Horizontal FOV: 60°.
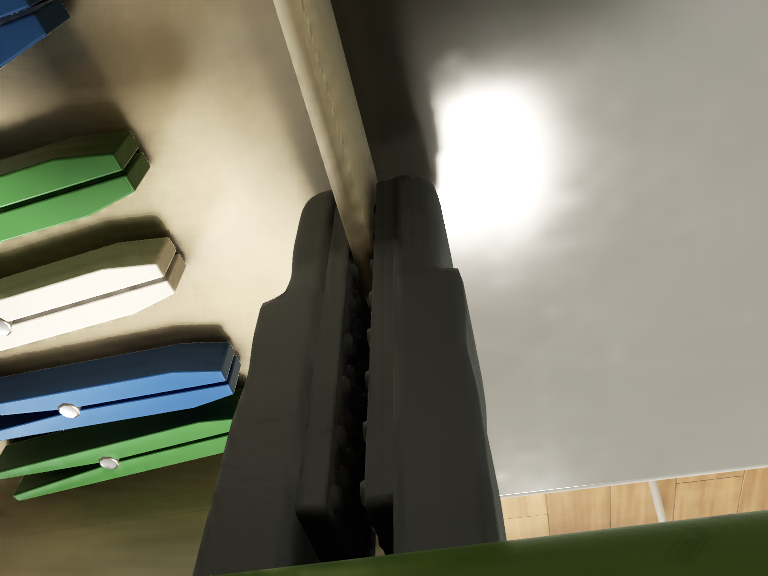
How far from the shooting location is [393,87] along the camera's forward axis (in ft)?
0.411

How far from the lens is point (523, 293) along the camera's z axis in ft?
0.507

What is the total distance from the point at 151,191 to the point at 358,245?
5.5cm

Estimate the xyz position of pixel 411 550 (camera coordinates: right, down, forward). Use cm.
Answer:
(0.3, 2.4, 6.1)

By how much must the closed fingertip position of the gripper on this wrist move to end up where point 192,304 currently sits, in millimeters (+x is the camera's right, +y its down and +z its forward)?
(-43, 26, 8)

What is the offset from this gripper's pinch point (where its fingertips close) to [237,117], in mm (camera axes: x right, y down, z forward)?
(-27, -10, -20)

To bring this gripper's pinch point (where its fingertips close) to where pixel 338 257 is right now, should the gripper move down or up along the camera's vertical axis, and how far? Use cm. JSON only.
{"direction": "down", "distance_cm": 1.7}

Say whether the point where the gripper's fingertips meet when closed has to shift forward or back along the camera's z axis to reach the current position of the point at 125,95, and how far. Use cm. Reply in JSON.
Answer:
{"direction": "back", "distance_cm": 2.2}

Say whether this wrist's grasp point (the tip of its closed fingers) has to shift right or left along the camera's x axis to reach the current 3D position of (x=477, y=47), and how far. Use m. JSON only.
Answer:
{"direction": "right", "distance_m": 0.018}

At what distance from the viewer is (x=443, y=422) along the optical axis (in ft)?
0.238

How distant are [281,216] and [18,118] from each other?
0.172ft

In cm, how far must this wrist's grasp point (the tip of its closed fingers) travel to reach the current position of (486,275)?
3.2

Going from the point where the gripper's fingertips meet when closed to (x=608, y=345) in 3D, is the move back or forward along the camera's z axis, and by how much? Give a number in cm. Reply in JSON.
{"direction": "forward", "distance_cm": 2.0}

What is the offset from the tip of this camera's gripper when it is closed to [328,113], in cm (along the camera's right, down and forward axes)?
(-0.7, -0.2, -5.3)

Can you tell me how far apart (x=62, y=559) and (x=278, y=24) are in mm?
155

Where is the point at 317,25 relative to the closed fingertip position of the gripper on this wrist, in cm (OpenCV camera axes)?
(-0.9, -1.5, -5.1)

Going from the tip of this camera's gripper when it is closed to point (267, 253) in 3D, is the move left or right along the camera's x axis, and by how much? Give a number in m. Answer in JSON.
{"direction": "left", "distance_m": 0.024}

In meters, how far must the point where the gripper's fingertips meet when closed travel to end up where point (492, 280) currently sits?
0.034

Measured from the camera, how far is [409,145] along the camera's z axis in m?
0.132

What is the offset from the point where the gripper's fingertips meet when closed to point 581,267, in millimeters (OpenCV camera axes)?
(46, 17, 5)
